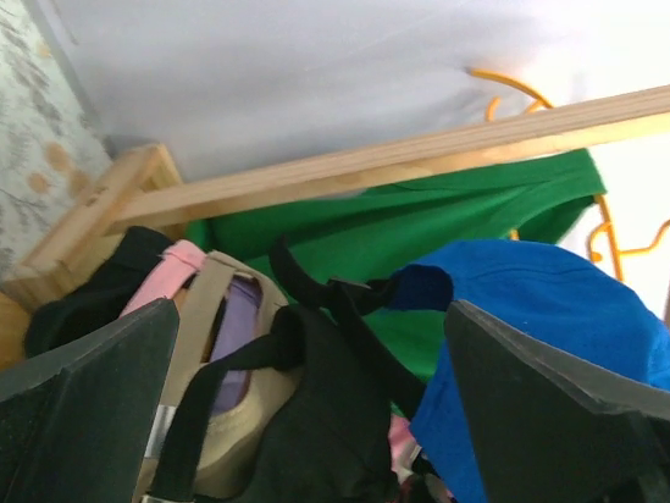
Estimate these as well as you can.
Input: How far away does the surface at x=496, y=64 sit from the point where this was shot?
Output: approx. 45.5 cm
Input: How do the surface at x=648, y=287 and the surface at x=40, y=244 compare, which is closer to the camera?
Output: the surface at x=40, y=244
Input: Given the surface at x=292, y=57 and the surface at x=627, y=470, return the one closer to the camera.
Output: the surface at x=627, y=470
